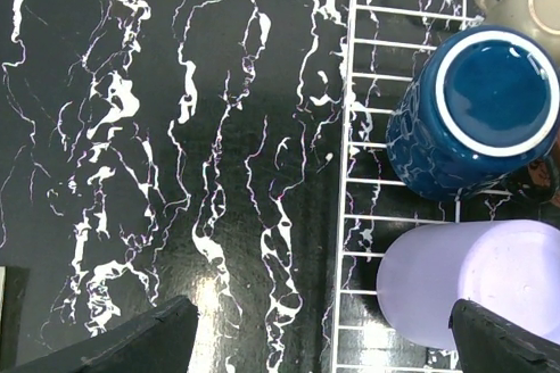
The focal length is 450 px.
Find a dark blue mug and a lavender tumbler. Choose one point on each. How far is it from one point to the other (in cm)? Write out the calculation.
Dark blue mug: pixel (480, 112), depth ≈ 23.8 cm
Lavender tumbler: pixel (518, 267), depth ≈ 18.8 cm
Offset across the image ≈ 8.2 cm
Depth offset = 23.8 - 18.8 = 5.0 cm
Total distance = sqrt(offset across the image^2 + depth offset^2) = sqrt(8.2^2 + 5.0^2) = 9.6 cm
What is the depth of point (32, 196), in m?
0.347
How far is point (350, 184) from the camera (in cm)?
36.3
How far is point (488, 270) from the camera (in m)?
0.188
